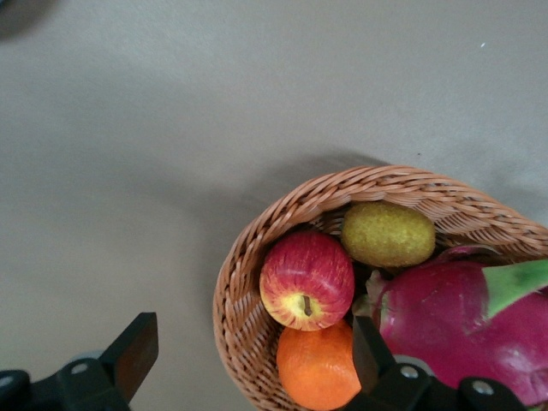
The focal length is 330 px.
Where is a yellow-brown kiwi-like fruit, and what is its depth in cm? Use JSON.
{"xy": [383, 235], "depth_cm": 22.9}
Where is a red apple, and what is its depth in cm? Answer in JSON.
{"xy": [306, 273], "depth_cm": 22.0}
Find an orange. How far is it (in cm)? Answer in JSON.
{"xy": [318, 377], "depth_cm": 24.4}
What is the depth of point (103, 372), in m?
0.103
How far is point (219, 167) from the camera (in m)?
0.291
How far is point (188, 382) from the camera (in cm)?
34.7
